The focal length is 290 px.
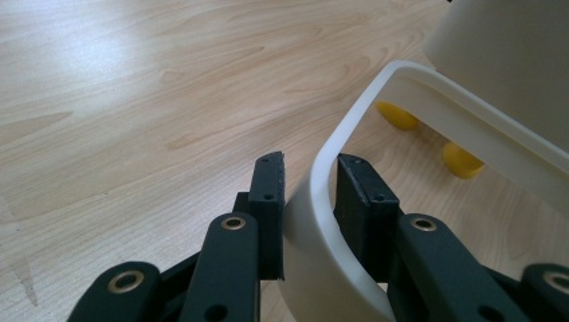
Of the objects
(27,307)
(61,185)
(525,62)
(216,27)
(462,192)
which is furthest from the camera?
(216,27)

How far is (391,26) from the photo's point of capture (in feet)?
1.374

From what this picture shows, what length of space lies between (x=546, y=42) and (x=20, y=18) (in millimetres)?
352

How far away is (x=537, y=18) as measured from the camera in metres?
0.169

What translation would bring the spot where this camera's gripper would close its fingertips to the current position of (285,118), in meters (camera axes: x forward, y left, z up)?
(0.126, 0.009, 0.042)

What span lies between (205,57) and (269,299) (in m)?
0.200

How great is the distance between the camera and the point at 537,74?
18.0cm

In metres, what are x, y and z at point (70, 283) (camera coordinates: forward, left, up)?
(0.134, 0.099, -0.057)

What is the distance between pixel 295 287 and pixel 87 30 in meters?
0.253

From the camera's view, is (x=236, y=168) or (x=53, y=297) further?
(x=236, y=168)

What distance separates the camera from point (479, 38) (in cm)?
19.2

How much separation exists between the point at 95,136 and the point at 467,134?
0.789ft

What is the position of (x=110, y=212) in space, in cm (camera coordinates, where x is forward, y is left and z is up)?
(15.7, 9.4, -2.8)

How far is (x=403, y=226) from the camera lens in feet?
0.231

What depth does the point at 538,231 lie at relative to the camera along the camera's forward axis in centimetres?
26.1

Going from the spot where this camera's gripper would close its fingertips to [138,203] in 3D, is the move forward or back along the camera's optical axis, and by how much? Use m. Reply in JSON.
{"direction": "forward", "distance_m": 0.050}

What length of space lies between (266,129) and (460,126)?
0.136m

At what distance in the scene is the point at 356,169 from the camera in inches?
3.66

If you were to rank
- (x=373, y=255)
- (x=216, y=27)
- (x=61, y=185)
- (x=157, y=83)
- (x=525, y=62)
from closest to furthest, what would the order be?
(x=373, y=255) → (x=61, y=185) → (x=525, y=62) → (x=157, y=83) → (x=216, y=27)

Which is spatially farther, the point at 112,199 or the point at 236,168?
the point at 236,168

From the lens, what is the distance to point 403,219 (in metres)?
0.073

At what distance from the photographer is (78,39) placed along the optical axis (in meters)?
0.218

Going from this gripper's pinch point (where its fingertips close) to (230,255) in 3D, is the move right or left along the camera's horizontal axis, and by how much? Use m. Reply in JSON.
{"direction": "left", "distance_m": 0.021}

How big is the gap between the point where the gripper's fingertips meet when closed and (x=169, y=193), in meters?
0.098

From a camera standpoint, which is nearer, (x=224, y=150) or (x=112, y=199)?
(x=112, y=199)

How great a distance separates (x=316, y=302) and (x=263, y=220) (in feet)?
0.092

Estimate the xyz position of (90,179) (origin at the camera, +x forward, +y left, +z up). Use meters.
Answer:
(0.163, 0.109, -0.010)
